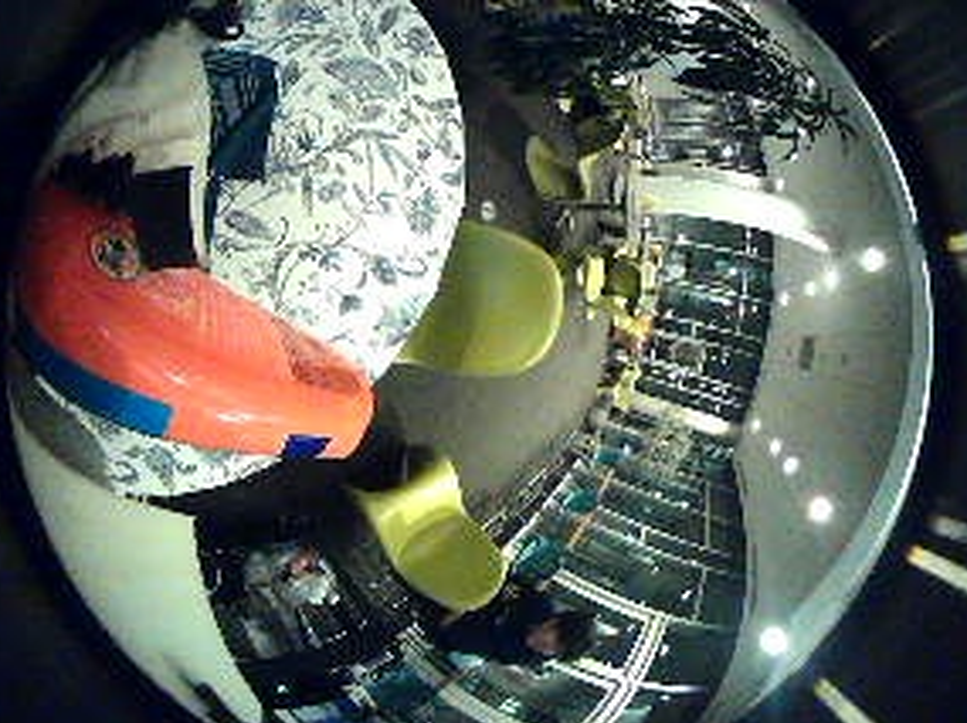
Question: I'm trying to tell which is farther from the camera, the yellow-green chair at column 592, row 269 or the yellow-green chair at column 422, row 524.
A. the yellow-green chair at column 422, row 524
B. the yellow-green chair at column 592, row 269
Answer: B. the yellow-green chair at column 592, row 269

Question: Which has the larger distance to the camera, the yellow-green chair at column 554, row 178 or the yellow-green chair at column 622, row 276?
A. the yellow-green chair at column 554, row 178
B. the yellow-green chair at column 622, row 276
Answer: B. the yellow-green chair at column 622, row 276

